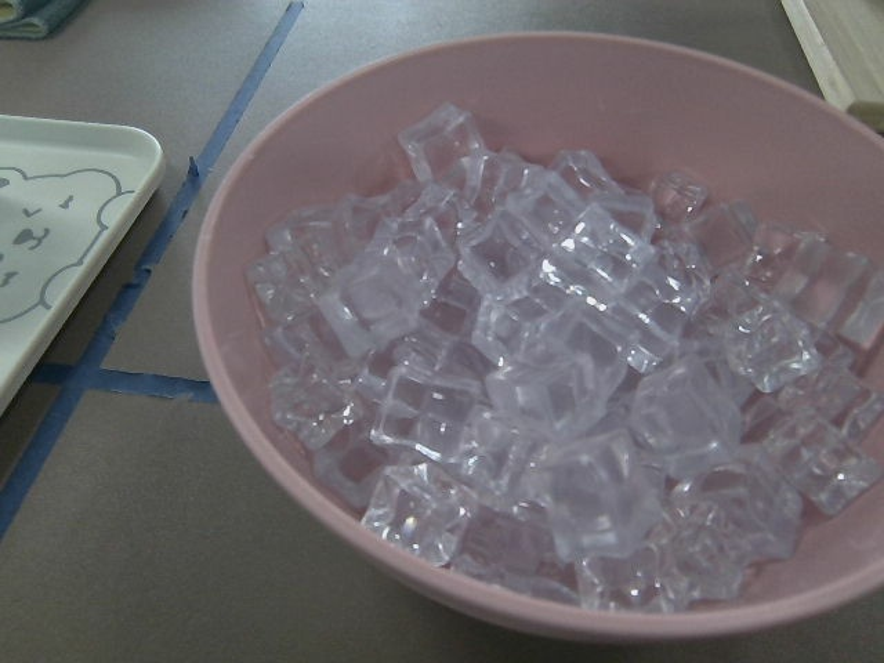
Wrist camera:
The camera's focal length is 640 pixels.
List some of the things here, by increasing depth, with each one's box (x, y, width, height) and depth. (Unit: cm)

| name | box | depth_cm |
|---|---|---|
| clear ice cube | [362, 463, 116, 103] | 15.0 |
| clear ice cube | [522, 430, 140, 131] | 15.3 |
| clear ice cube | [671, 445, 132, 119] | 16.8 |
| clear ice cube | [764, 410, 119, 105] | 17.4 |
| clear ice cube | [372, 365, 107, 96] | 17.5 |
| clear ice cube | [269, 365, 94, 84] | 17.6 |
| clear ice cube | [630, 355, 112, 124] | 17.8 |
| clear ice cube | [724, 300, 98, 92] | 19.3 |
| clear ice cube | [457, 210, 84, 88] | 21.0 |
| clear ice cube | [506, 170, 80, 74] | 21.3 |
| clear ice cube | [681, 203, 76, 70] | 22.3 |
| clear ice cube | [398, 104, 87, 77] | 22.9 |
| clear ice cube | [548, 151, 74, 49] | 23.3 |
| clear ice cube | [649, 171, 60, 54] | 23.7 |
| pink bowl | [193, 33, 691, 608] | 23.8 |
| white tray | [0, 115, 164, 298] | 32.3 |
| wooden board | [782, 0, 102, 131] | 38.8 |

